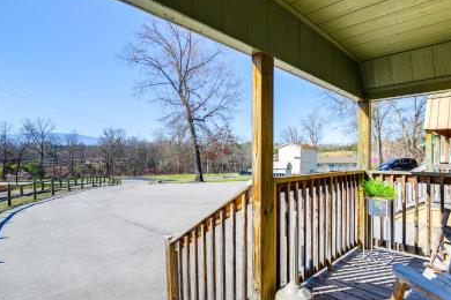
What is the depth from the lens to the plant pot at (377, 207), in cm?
289.6
